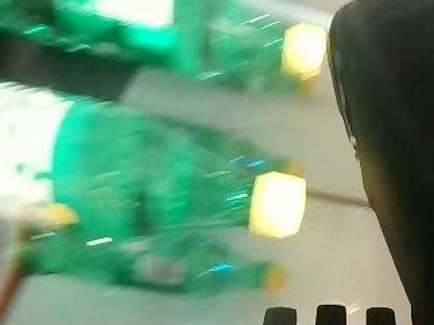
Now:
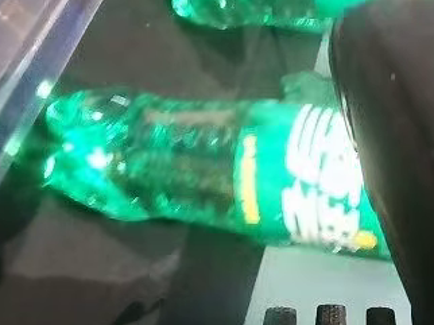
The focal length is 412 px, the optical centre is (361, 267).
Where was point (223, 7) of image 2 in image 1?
out of view
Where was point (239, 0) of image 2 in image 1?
out of view
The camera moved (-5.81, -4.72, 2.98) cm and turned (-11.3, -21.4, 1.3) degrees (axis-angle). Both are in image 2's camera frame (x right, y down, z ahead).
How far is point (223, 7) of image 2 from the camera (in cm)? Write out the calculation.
In image 1: out of view, so can't triangulate
Depth by eye ≈ 23.8 cm
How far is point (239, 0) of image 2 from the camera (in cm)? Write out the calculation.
In image 1: out of view, so can't triangulate
Depth by eye ≈ 23.3 cm
